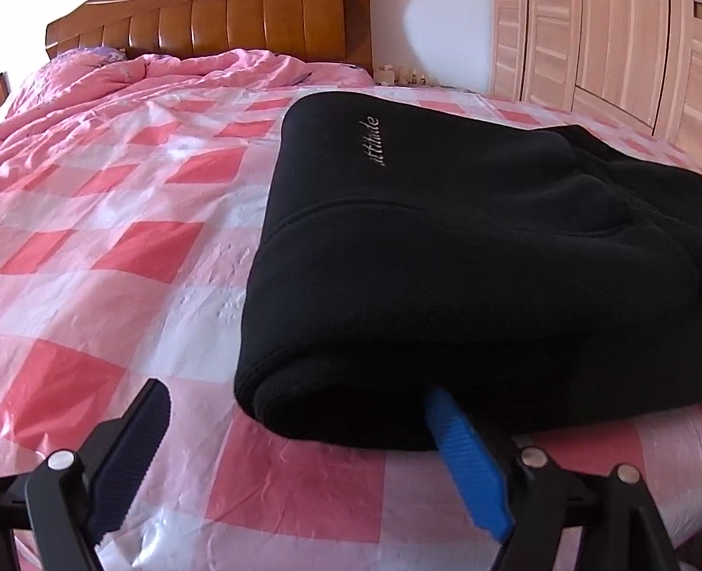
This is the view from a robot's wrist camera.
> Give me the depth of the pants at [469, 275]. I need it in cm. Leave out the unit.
10.3
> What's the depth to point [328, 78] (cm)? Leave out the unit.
116.3
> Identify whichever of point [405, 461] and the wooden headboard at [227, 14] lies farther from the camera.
wooden headboard at [227, 14]
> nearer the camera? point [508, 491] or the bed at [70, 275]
point [508, 491]
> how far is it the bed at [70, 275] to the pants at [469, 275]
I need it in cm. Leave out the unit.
21.8
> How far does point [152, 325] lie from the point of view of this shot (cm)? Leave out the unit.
15.8
